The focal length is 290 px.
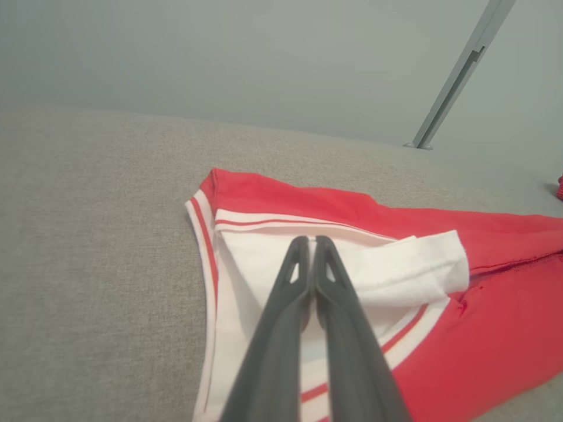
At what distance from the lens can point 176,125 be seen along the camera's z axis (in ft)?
1.046

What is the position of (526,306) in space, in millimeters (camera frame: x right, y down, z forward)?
(188, 73, 194)

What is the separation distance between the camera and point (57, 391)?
12.0 centimetres

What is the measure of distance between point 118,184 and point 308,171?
0.159 m

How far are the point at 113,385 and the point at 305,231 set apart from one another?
0.422 feet

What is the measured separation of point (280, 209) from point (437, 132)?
2.469 ft

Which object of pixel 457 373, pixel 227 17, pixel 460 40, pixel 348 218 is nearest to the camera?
pixel 457 373

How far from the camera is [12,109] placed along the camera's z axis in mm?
282

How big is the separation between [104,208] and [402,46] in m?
0.649

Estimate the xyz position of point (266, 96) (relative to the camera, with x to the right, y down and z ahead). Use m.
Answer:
(-0.030, -0.243, 0.629)

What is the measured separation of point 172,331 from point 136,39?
55.2 centimetres

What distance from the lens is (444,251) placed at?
0.470 feet

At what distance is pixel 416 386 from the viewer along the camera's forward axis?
5.44 inches

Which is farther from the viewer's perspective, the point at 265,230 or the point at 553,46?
the point at 553,46

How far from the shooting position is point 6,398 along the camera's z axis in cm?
11.5

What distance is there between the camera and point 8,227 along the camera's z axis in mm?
175

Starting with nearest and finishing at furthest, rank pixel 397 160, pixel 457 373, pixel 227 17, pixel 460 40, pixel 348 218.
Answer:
pixel 457 373, pixel 348 218, pixel 397 160, pixel 227 17, pixel 460 40

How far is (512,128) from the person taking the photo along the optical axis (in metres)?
0.809

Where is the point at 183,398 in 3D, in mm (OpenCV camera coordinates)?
(-43, 82, 125)

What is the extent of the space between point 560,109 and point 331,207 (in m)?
1.051

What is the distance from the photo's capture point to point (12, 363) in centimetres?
12.5

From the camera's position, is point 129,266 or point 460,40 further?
point 460,40

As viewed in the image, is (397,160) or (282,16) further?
(282,16)
